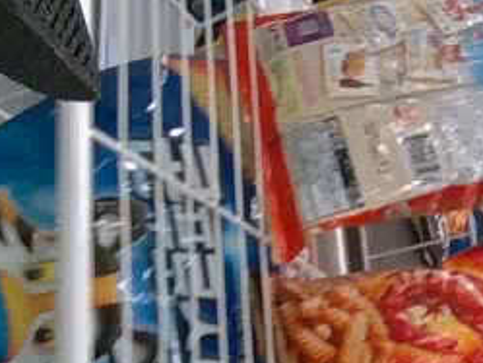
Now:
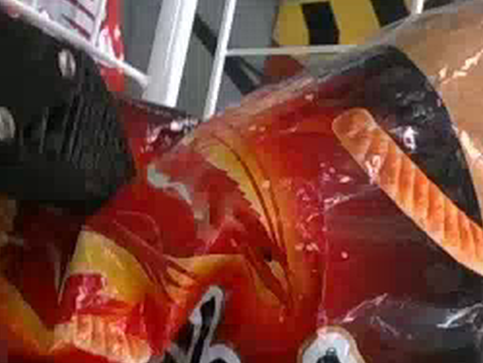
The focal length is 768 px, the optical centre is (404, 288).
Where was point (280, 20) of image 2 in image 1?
hidden
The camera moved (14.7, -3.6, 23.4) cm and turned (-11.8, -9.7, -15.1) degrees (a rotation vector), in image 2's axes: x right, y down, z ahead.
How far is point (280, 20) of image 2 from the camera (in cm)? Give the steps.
In image 1: hidden, so can't triangulate
Depth ≈ 174.9 cm
